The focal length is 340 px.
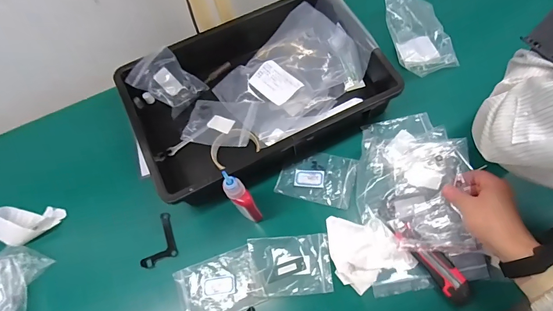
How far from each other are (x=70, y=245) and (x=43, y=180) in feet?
0.42

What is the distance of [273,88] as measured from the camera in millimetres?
647

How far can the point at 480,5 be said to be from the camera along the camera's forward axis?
970 millimetres

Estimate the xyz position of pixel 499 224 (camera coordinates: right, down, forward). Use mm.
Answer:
(289, 89, 408)

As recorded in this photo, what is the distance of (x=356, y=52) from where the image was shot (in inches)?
25.43

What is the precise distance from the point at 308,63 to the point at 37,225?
21.57 inches

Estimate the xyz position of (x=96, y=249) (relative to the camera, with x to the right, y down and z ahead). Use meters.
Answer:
(-0.297, 0.159, 0.610)

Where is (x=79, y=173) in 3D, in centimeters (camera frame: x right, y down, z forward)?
(-34.1, 3.5, 65.7)

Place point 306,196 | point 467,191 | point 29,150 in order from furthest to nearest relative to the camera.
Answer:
point 29,150 > point 306,196 > point 467,191

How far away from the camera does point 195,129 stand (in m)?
0.65

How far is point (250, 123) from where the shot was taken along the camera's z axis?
0.63m

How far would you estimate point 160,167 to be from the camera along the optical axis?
2.080ft

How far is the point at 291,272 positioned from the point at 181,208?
22.5cm

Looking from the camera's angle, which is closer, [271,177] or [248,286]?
[248,286]

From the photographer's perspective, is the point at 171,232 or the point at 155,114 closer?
the point at 171,232

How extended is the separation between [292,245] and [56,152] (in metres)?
0.44

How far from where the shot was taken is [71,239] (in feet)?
2.05

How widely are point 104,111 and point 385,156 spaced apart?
497 millimetres

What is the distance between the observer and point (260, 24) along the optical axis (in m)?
0.80

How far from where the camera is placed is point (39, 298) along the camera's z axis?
0.58 m

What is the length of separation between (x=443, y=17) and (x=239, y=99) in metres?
0.75

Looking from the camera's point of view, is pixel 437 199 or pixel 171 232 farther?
pixel 171 232

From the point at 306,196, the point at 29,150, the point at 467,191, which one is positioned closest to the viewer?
the point at 467,191
